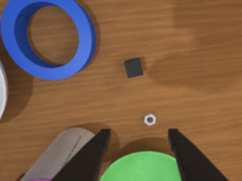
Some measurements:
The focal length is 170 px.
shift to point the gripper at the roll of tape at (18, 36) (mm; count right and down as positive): [-148, -59]
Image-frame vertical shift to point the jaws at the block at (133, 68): up
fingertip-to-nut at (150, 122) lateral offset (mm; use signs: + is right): 16
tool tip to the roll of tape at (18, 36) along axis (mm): 123
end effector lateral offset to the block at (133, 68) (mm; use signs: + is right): -7
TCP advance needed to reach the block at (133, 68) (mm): 120
